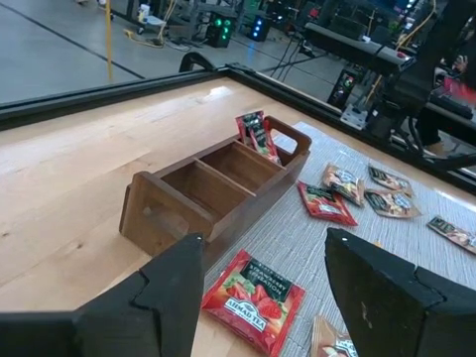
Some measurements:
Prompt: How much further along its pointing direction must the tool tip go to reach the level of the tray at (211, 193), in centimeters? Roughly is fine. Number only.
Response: 18

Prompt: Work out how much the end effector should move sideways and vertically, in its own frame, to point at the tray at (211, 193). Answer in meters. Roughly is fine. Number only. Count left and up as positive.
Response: 0.03, -0.06

